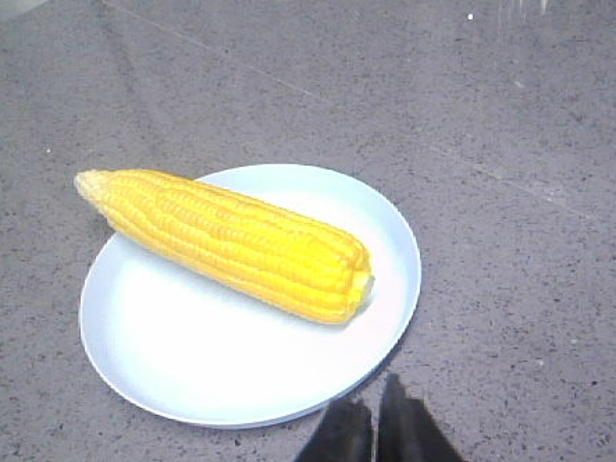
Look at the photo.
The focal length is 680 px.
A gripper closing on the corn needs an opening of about 4.7 centimeters.
